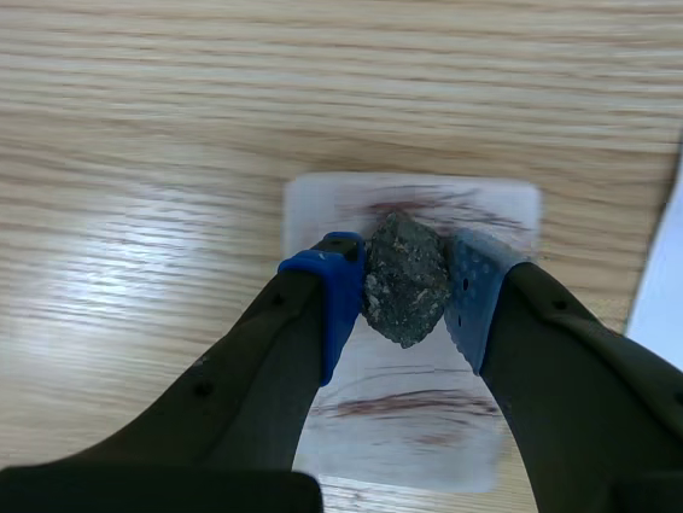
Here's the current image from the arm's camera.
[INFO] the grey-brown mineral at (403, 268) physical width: 23mm
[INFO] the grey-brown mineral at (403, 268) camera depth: 129mm
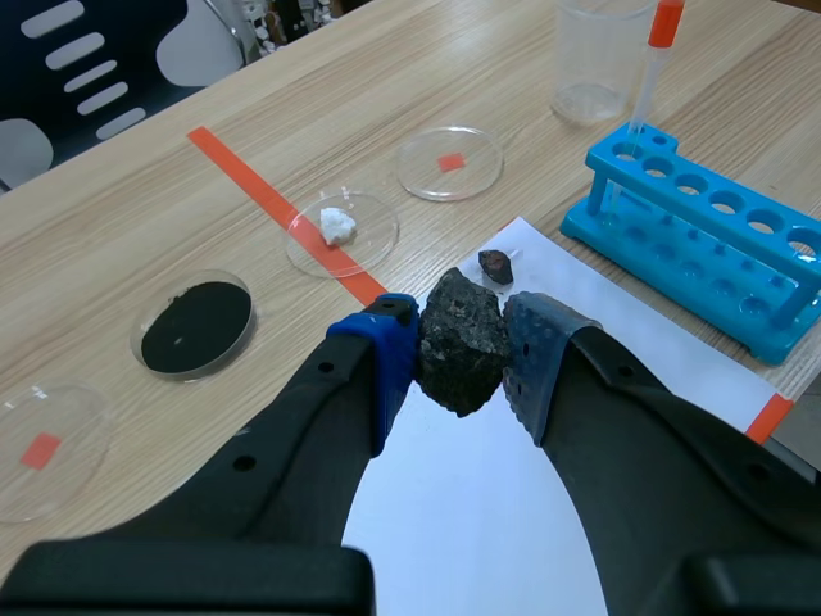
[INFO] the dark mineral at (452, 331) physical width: 23mm
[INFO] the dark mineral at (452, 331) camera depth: 115mm
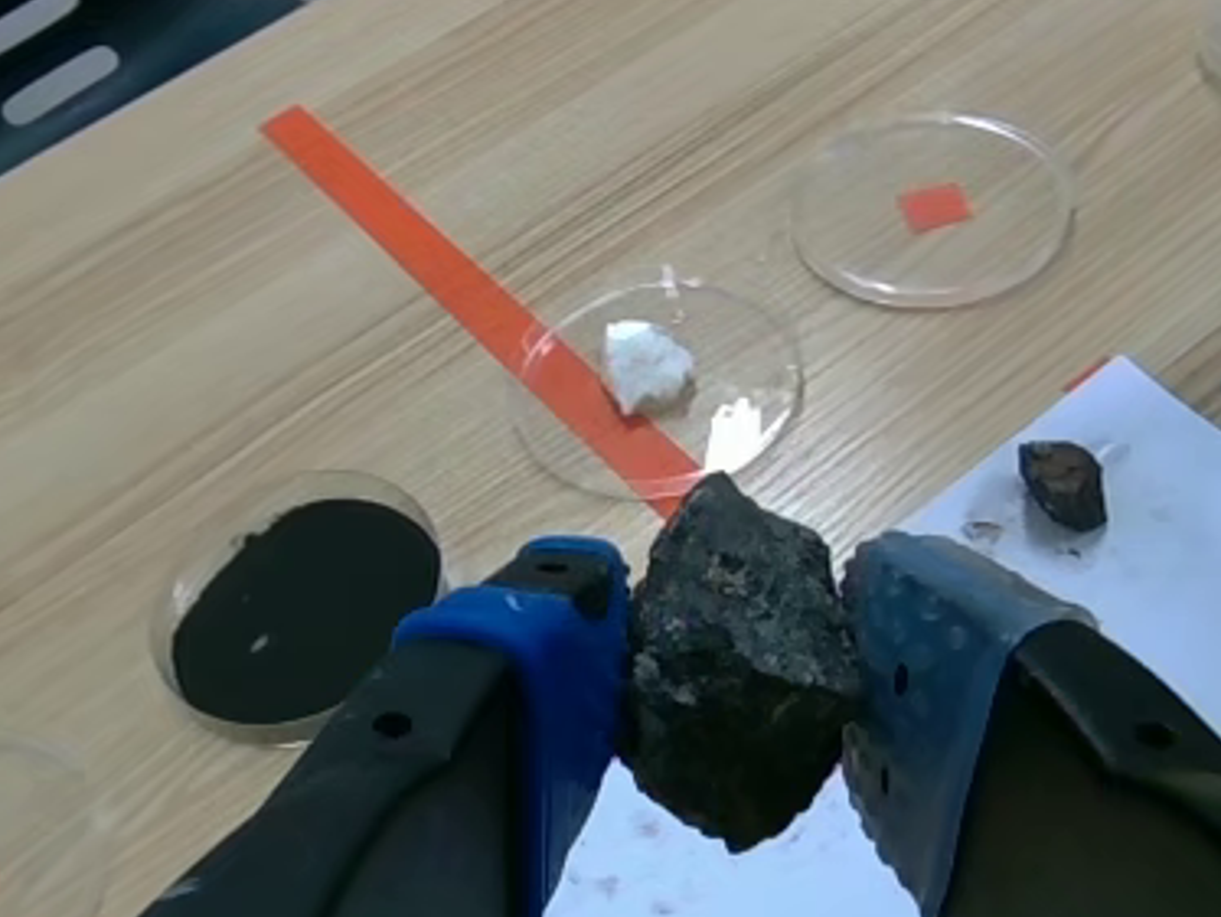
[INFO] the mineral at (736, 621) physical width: 27mm
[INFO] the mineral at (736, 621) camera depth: 141mm
